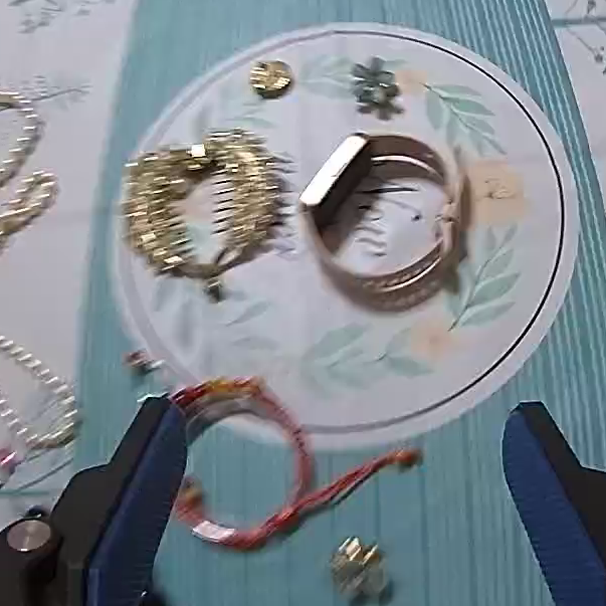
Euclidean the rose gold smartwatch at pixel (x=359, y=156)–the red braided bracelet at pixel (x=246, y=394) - 108 mm
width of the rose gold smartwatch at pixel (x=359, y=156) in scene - 66 mm
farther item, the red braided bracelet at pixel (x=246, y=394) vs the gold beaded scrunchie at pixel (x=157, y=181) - the gold beaded scrunchie
